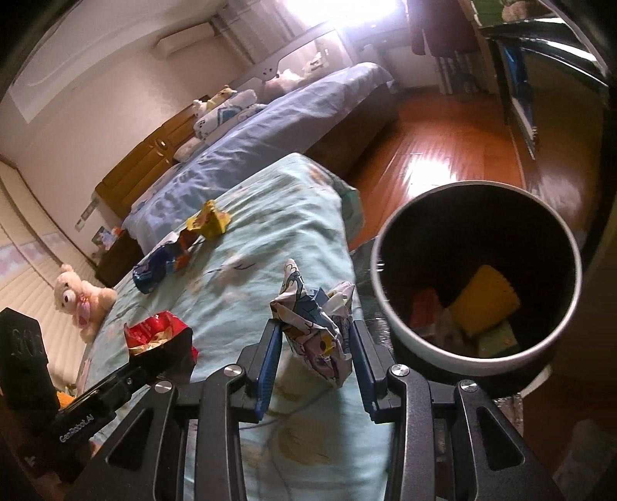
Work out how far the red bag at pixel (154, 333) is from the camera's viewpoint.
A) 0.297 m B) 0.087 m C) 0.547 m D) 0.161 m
D

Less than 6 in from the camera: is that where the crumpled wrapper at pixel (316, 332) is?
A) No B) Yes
B

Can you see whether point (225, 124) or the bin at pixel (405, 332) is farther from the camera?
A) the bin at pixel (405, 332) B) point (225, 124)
B

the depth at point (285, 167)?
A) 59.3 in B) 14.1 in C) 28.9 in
B

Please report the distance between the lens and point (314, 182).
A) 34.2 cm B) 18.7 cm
A

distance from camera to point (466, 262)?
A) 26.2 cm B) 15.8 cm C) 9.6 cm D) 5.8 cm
A

